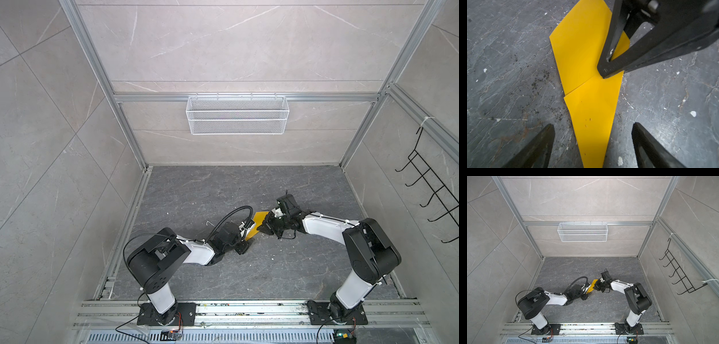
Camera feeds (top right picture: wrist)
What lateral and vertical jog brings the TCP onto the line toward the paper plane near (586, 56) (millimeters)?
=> 7 millimeters left; 47 millimeters up.
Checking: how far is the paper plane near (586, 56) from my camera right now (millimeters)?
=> 125 millimeters.
